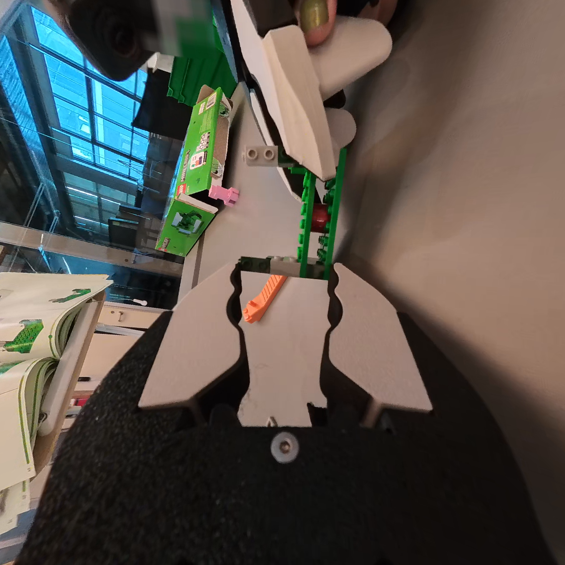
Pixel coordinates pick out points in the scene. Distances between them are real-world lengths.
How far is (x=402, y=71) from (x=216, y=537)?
0.21 m

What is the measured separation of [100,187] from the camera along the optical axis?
4.71 m

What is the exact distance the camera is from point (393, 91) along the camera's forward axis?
14.1 centimetres

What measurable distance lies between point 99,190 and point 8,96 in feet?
5.45

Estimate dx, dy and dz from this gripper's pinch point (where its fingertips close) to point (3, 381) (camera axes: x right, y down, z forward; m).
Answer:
(-0.325, 0.124, 0.132)

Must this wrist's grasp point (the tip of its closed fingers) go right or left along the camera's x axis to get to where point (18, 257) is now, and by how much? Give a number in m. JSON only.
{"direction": "left", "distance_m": 3.619}

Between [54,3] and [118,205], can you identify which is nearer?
[54,3]

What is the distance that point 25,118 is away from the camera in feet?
11.71

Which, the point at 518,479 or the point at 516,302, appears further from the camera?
the point at 516,302

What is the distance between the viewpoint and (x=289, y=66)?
0.09 m

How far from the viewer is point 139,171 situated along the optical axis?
468.2cm

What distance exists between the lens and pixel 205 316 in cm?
8.9

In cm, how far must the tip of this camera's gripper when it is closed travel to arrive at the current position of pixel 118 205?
594.5

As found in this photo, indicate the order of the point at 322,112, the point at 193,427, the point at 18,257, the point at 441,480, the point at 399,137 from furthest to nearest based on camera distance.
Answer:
the point at 18,257
the point at 399,137
the point at 322,112
the point at 193,427
the point at 441,480

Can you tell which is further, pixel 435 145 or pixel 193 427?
pixel 435 145

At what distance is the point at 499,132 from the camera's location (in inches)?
3.60

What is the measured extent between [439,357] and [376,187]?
101 millimetres

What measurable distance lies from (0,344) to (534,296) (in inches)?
20.85

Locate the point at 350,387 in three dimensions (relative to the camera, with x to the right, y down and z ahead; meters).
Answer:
(0.019, 0.030, 0.067)

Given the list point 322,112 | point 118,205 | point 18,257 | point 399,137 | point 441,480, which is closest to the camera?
point 441,480

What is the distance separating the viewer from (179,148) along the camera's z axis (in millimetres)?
3401

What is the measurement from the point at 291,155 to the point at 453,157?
71 millimetres

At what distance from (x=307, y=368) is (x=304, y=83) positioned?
14.7cm

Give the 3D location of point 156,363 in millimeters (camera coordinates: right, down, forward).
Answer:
(-38, 24, 71)

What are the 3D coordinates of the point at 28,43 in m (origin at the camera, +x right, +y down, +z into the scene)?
(-3.406, -3.209, 3.185)

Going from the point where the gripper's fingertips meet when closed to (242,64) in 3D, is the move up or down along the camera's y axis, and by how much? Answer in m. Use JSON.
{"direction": "up", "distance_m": 0.124}

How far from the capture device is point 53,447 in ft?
0.98
